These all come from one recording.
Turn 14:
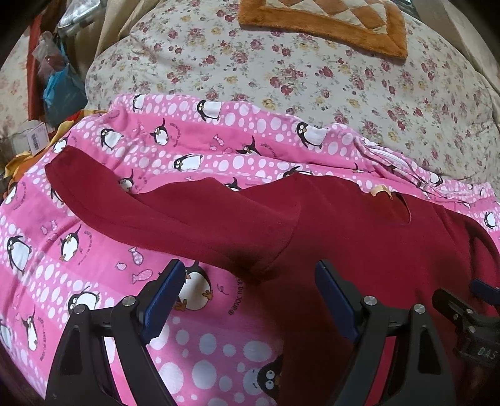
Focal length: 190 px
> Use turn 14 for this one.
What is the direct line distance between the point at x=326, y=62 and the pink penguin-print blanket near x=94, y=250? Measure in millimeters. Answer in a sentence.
A string stretched from the point at x=326, y=62 to the pink penguin-print blanket near x=94, y=250 would measure 499 millimetres.
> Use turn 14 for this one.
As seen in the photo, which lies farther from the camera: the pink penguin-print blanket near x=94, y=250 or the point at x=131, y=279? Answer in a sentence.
Of the pink penguin-print blanket near x=94, y=250 and the point at x=131, y=279, the more remote from the camera is the pink penguin-print blanket near x=94, y=250.
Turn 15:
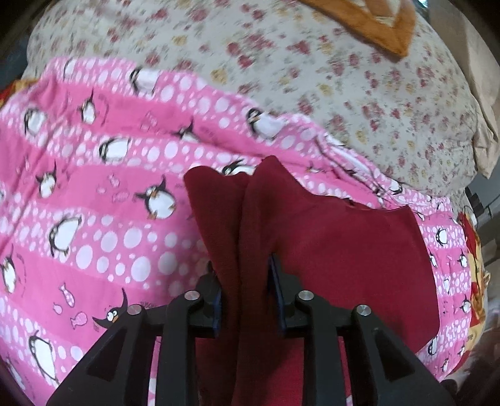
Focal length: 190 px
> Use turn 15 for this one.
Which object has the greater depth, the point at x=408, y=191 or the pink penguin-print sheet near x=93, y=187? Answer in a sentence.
Between the point at x=408, y=191 and the pink penguin-print sheet near x=93, y=187, the one lying at greater depth is the point at x=408, y=191.
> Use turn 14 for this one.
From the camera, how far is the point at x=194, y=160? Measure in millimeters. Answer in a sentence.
Looking through the camera, the point at x=194, y=160 is about 322 millimetres away.
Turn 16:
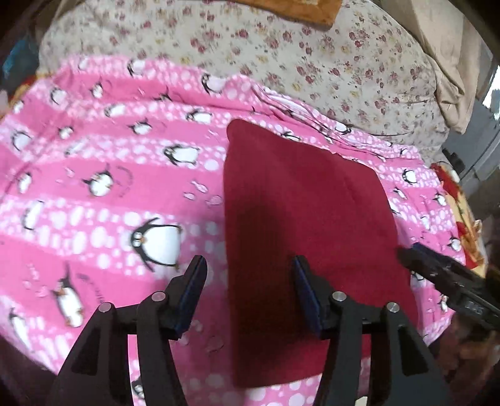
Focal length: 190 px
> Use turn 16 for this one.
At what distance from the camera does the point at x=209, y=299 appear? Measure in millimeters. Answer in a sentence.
Along the camera's viewing axis, the point at x=209, y=299 is 147 millimetres out.
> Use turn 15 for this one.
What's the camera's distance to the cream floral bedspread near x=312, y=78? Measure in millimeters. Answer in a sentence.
Looking through the camera, the cream floral bedspread near x=312, y=78 is about 246 millimetres away.
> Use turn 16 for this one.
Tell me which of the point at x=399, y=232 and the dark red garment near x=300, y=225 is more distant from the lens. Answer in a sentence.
In terms of distance to the camera, between the point at x=399, y=232 and the dark red garment near x=300, y=225 the larger belongs to the point at x=399, y=232.
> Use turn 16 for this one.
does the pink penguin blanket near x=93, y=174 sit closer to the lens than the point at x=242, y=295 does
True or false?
false
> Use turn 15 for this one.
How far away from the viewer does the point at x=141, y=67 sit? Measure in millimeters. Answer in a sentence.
In camera coordinates, the point at x=141, y=67 has a depth of 188 millimetres.
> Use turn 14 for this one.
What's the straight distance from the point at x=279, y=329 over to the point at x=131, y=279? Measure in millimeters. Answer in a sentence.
The distance separating the point at x=279, y=329 and the point at x=131, y=279 is roughly 133 millimetres.
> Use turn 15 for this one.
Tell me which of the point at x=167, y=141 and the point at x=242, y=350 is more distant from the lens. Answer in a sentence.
Between the point at x=242, y=350 and the point at x=167, y=141, the one that lies farther from the camera is the point at x=167, y=141.
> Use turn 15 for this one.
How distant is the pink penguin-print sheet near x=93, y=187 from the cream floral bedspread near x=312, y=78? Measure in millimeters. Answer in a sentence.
From the cream floral bedspread near x=312, y=78 to the pink penguin-print sheet near x=93, y=187 it is 349 millimetres.
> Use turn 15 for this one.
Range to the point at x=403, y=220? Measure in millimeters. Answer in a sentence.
The range from the camera to the point at x=403, y=220 is 238 millimetres.
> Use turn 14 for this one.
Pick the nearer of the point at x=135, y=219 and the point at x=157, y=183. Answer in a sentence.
In the comparison between the point at x=135, y=219 and the point at x=157, y=183, the closer to the camera is the point at x=135, y=219.
